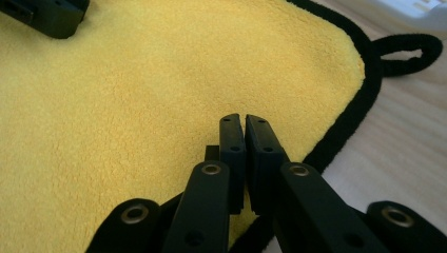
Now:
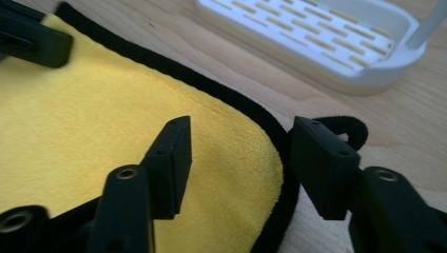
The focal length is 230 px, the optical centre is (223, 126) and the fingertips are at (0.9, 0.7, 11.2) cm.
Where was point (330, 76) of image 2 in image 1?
[393, 17]
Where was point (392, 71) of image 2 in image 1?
out of view
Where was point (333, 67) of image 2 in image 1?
[397, 7]
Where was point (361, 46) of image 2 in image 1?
out of view
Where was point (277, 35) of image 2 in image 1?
out of view
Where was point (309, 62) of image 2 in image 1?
[373, 3]
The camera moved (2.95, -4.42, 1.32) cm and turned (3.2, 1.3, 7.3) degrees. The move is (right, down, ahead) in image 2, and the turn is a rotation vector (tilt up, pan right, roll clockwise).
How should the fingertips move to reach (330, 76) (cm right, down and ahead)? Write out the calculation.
In image 1: (393, 17)
Lens distortion: small
Corrected for the turn = (393, 17) rotated by (-3.2, -1.3, -7.3) degrees = (367, 15)
Shift in y = 15 − 76 = -61 px
Pixels from centre = 15 − 126 = -111 px
Depth = (focal length × move down − pixels from centre × move ahead) / shift = (230 × (-4.42) − (-111) × 1.32) / (-61) = (-1016.6 − (-146.52)) / (-61) = -870.08 / (-61) = 14.3 cm
Right of the camera = (x − centre x) × depth / focal length = (330 − 223) × 14.3 / 230 = 6.7 cm
Down from the camera = (y − centre y) × depth / focal length = (76 − 126) × 14.3 / 230 = -3.1 cm
From the fingertips = (right, down, depth) − fingertips = (6.7, -3.1, 14.3) − (0.9, 0.7, 11.2) = (5.8, -3.8, 3.1) cm
Would the fingertips close on that exact spot? no
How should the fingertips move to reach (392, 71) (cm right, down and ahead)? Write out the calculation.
In image 1: out of view, so can't triangulate
Depth ≈ 12.7 cm
Right of the camera ≈ 9.5 cm
Down from the camera ≈ -3.1 cm
From the fingertips = (right, down, depth) − fingertips = (9.5, -3.1, 12.7) − (0.9, 0.7, 11.2) = (8.6, -3.8, 1.5) cm
Would the fingertips close on that exact spot? no
